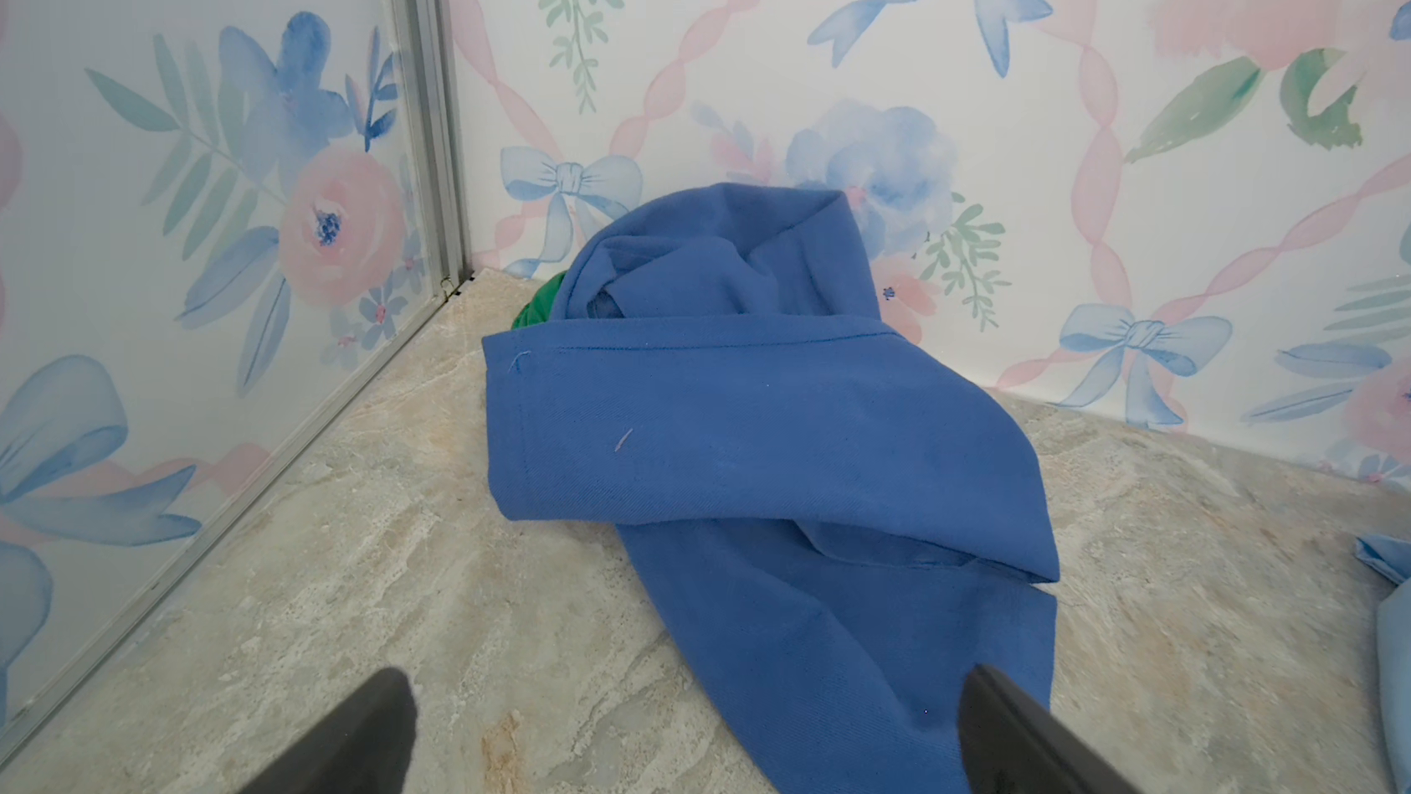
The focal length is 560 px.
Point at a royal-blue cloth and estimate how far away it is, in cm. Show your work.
Location: (713, 407)
Endpoints: (681, 651), (960, 377)
Size in pixels = √((960 − 681)² + (651 − 377)²) = 391 px
Actual size ≈ 25.4 cm
Distance from the camera = focal length × actual size ÷ size in pixels = 560 × 25.4 ÷ 391 = 36.4 cm
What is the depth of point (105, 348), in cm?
30.0
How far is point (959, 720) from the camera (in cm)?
9.4
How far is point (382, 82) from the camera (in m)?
0.470
